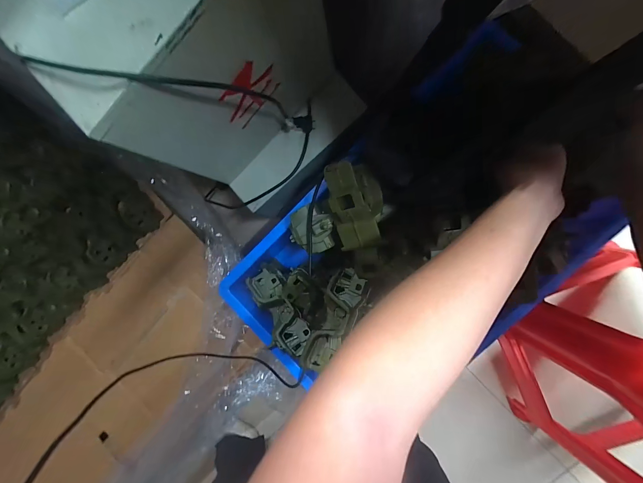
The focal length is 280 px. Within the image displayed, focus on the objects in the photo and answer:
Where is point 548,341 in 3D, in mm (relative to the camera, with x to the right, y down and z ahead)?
(435, 192, 535)

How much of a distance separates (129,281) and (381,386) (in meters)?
0.78

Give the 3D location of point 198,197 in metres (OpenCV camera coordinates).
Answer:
(-0.293, -0.105, 0.666)

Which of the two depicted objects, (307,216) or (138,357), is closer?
(307,216)

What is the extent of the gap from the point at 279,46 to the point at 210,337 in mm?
640

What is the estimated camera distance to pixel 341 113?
0.53 m

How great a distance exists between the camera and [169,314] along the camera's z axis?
71.0 centimetres

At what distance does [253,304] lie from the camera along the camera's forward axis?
0.51 metres

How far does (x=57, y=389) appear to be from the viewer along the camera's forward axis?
82.5 cm

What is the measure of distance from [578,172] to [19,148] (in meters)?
1.09

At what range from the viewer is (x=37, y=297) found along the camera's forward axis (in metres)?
0.71

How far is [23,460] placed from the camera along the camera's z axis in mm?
812

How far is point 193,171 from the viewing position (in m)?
0.44

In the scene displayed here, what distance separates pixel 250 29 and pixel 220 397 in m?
0.77

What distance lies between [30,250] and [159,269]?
0.984 feet

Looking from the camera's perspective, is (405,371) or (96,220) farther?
(96,220)

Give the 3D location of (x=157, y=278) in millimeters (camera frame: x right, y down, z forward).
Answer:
(-427, 96, 728)

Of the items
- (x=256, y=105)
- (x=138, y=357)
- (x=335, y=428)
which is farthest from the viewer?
(x=138, y=357)

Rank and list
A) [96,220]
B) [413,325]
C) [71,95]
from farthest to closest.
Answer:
[96,220] → [71,95] → [413,325]

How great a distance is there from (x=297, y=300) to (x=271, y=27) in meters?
0.45

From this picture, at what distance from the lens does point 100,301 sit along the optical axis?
29.25 inches

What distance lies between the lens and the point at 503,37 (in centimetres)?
28.5
